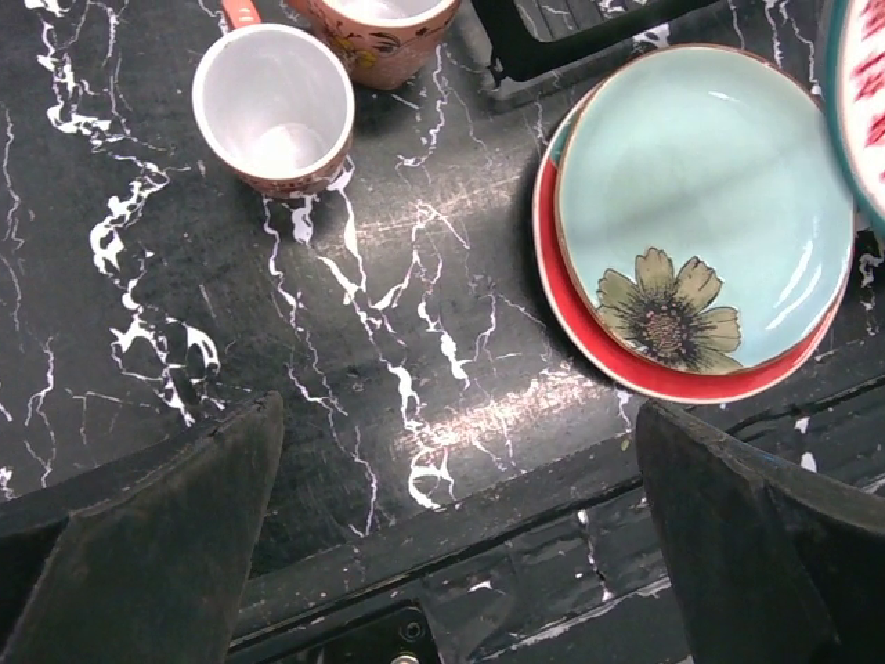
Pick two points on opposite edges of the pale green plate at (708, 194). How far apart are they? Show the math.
Actual size ≈ 19.9 cm
Edge pixels: (647, 54), (756, 366)
Apparent size = √((756 − 647)² + (366 − 54)²) = 330 px
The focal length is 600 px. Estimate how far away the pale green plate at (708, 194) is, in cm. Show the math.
Depth = focal length × actual size ÷ apparent size = 600 × 19.9 ÷ 330 = 36.2 cm
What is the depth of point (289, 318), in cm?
34.6
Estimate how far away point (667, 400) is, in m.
0.395
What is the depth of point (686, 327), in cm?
36.8
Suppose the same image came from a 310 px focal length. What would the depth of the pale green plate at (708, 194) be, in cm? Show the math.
Depth = focal length × actual size ÷ apparent size = 310 × 19.9 ÷ 330 = 18.7 cm
